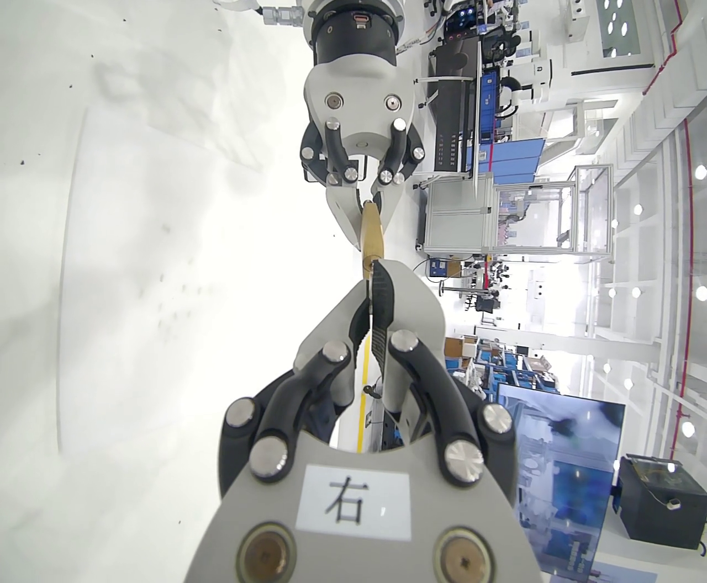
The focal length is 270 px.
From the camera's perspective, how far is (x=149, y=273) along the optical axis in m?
0.247

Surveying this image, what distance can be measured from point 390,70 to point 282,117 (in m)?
0.235

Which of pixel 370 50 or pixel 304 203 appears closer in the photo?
pixel 370 50

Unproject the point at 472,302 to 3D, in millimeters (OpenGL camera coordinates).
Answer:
(3039, -644, -6766)

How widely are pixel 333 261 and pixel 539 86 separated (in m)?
4.328

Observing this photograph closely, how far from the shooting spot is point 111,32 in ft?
0.657

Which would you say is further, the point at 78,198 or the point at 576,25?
the point at 576,25

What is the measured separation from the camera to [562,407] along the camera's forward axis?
1.734m

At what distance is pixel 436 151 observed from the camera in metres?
2.835

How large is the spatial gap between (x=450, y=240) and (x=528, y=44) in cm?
302.1

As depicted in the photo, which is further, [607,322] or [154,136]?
[607,322]

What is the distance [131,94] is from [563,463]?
8.791ft

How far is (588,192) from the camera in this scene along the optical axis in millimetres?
2656

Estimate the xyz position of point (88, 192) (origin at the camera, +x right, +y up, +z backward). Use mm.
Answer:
(-227, 72, -203)

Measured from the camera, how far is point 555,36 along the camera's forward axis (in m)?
4.802

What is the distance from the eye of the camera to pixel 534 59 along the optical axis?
3267 mm

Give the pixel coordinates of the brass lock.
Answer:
[372, 235]

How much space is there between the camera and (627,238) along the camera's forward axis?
5.276 metres
